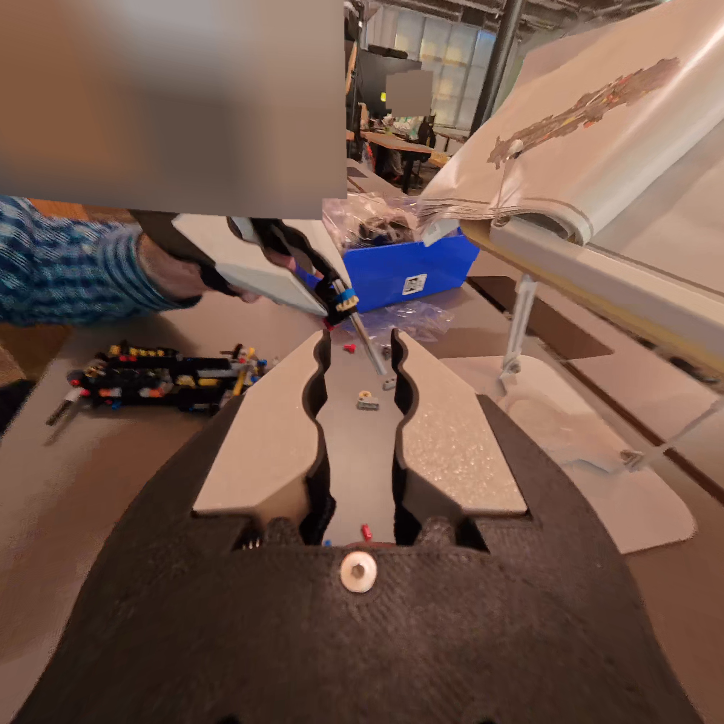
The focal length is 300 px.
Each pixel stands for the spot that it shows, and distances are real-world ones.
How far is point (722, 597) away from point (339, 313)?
32.9cm

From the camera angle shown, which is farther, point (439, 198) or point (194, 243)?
point (439, 198)

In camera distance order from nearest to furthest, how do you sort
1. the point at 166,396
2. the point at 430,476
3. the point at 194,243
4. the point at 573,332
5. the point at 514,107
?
the point at 430,476 → the point at 194,243 → the point at 166,396 → the point at 514,107 → the point at 573,332

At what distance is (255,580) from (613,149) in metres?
0.28

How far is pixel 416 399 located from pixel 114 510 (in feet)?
0.80

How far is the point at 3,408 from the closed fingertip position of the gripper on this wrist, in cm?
48.7

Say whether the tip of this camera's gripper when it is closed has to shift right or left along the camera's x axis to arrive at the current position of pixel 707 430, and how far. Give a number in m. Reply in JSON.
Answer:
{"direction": "right", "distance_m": 0.386}

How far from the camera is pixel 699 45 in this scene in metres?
0.18

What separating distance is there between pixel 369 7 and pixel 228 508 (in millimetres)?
2297

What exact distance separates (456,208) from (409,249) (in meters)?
0.12

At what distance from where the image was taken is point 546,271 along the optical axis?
0.22 metres

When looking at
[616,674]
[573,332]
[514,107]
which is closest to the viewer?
[616,674]

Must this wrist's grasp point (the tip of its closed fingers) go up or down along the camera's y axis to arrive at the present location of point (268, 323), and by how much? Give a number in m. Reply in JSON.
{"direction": "up", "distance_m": 0.036}

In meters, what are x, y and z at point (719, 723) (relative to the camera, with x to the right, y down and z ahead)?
(0.194, 0.197, 0.165)

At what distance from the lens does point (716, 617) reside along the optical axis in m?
0.20

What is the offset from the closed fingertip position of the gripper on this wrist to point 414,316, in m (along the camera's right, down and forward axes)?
(0.075, -0.050, 0.281)

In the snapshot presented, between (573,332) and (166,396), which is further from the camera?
(573,332)

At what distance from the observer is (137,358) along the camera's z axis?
0.28 metres

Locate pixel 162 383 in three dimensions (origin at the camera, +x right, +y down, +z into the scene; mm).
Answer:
(-185, 20, 281)

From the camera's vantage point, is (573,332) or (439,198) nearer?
(439,198)

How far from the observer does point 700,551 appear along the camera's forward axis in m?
0.23

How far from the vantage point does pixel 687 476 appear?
11.37 inches

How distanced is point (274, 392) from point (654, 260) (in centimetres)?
22.5

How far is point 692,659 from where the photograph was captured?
0.18 m

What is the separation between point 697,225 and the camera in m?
0.17

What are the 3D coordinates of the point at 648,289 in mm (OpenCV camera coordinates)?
(155, -39, 164)

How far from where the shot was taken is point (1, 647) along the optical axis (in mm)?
158
